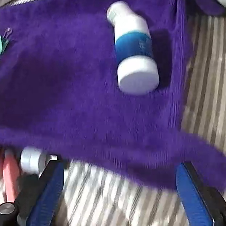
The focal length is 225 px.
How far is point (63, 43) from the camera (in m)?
0.272
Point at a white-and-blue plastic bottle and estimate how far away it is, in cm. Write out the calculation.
Position in the image: (134, 49)
Opposite edges: (115, 51), (152, 44)
Size in the image = sqrt((152 - 115)^2 + (51 - 44)^2) = 38 px
Real size ≈ 3.4 cm
Distance = focal length * real size / size in the image = 225 * 3.4 / 38 = 20.1 cm
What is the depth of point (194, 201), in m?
0.086
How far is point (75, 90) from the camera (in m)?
0.229
